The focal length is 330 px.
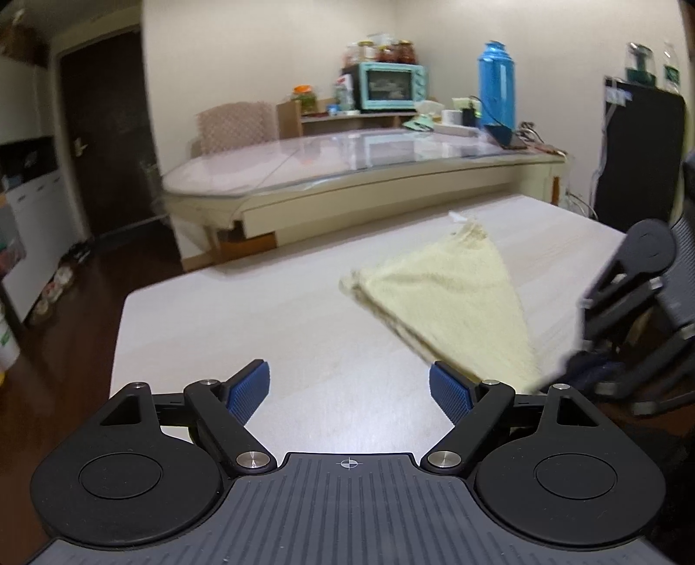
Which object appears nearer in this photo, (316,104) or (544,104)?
(544,104)

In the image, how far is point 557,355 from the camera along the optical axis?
243 mm

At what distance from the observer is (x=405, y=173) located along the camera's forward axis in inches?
20.49

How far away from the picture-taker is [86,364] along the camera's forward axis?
115.0 cm

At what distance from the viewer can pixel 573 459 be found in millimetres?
49

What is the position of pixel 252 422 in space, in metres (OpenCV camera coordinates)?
(-0.070, 0.098, 0.215)

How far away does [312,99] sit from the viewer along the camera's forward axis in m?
1.60

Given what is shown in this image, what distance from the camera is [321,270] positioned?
16.00 inches

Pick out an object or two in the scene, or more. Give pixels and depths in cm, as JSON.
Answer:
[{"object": "pale yellow terry towel", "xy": [452, 300], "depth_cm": 32.8}, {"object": "white worktop", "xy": [269, 313], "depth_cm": 33.4}]

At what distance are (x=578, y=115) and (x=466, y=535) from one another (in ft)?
4.77

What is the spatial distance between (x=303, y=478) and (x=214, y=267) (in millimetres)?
435

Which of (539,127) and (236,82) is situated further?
(236,82)

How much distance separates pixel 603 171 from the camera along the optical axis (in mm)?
759

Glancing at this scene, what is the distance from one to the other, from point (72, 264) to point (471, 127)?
2.92m

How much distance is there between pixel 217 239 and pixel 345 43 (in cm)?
186.4

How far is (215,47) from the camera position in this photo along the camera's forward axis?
1.33 metres

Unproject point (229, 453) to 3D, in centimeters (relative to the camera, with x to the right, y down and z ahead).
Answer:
(-2.6, 3.6, 6.1)

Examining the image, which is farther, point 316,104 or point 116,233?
point 116,233
